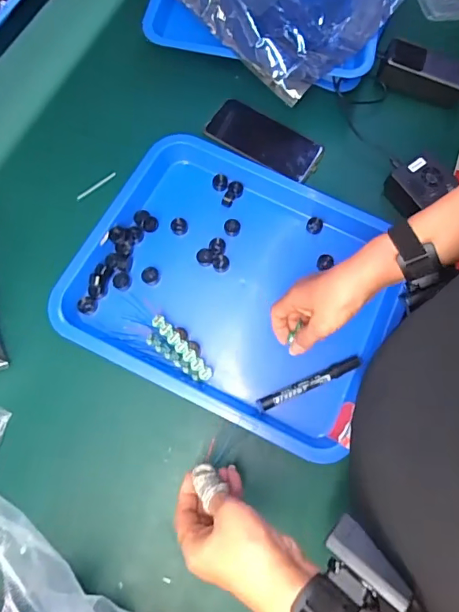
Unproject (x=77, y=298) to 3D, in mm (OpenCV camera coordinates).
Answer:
(-177, -15, 572)

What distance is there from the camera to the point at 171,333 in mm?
555

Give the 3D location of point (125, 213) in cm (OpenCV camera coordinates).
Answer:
(-13.2, -12.4, 59.9)

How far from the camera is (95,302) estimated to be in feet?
1.911

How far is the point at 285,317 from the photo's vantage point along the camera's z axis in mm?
510

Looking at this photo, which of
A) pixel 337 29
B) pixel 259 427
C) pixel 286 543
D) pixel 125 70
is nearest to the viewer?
pixel 286 543

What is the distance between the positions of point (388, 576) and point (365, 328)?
0.268 m

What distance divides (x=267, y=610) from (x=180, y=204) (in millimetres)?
441

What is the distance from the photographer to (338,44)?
23.17 inches

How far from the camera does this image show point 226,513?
393 mm

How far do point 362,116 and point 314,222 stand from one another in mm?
188

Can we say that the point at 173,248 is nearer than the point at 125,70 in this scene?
Yes

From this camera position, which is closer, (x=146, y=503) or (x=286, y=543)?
(x=286, y=543)

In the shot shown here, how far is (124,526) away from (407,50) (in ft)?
2.320

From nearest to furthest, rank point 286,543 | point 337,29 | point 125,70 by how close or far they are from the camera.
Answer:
point 286,543, point 337,29, point 125,70

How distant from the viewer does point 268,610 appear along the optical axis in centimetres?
34.9

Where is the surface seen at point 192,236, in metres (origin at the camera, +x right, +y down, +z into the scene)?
(-0.045, -0.093, 0.595)

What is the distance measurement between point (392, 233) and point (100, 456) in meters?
0.395

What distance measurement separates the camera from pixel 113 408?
0.577 meters

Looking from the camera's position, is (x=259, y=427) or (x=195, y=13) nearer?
(x=259, y=427)

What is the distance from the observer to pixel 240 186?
618 mm

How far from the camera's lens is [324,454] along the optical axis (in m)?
0.509

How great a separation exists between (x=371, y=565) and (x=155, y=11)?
2.215 ft
